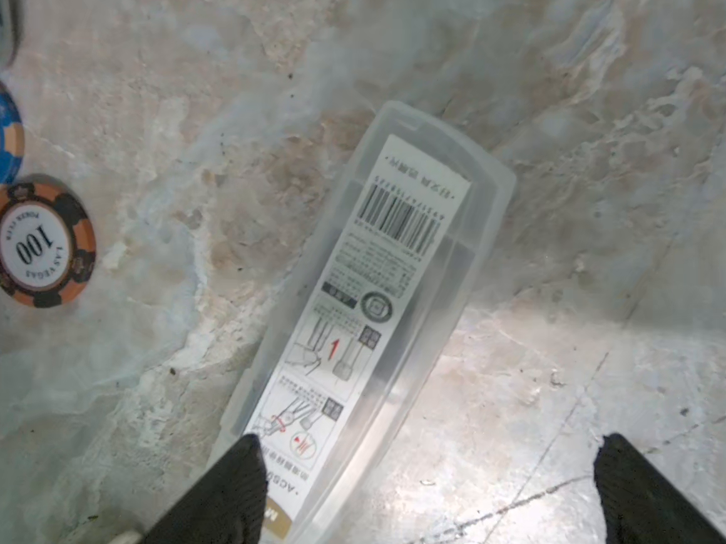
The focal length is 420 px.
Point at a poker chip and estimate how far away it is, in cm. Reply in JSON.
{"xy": [39, 232], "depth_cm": 14.3}
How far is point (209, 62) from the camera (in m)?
0.133
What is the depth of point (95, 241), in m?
0.142
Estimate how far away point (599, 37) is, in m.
0.119
